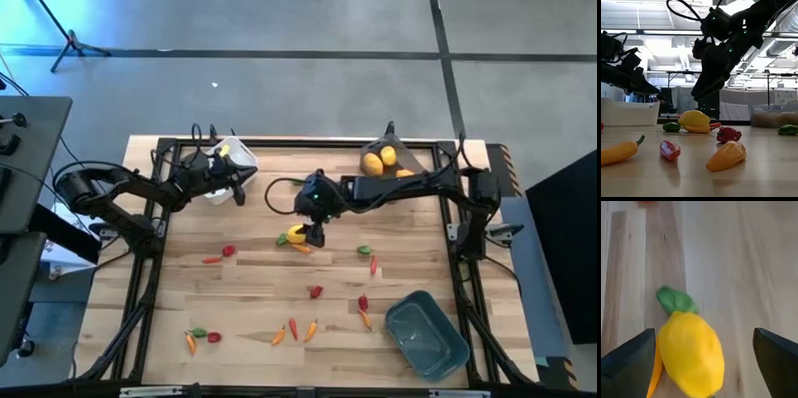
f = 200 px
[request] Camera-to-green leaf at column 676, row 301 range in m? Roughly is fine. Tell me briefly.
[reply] 0.18 meters or so.
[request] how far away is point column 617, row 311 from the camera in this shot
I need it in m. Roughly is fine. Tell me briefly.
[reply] Approximately 0.20 meters.
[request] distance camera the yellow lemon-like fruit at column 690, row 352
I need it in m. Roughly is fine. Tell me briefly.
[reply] That's 0.14 meters.
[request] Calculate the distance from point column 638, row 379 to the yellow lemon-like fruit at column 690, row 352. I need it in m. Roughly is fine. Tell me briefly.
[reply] I'd say 0.07 meters.
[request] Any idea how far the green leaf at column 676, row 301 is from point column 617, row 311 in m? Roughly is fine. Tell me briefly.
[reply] ~0.07 meters
